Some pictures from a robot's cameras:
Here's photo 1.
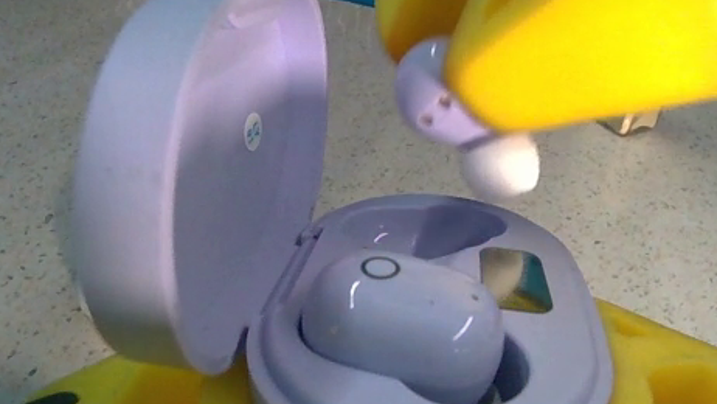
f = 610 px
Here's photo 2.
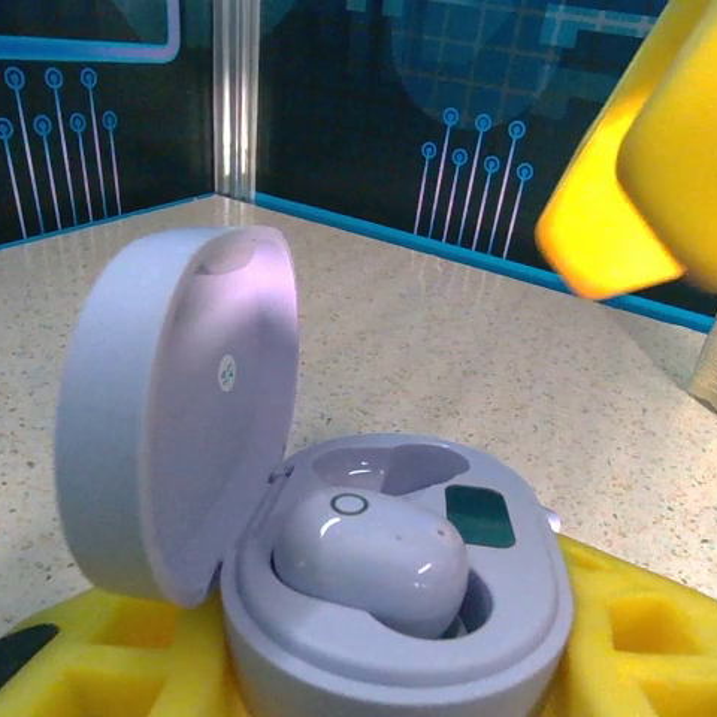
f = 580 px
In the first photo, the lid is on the left.
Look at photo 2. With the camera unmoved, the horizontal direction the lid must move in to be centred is right.
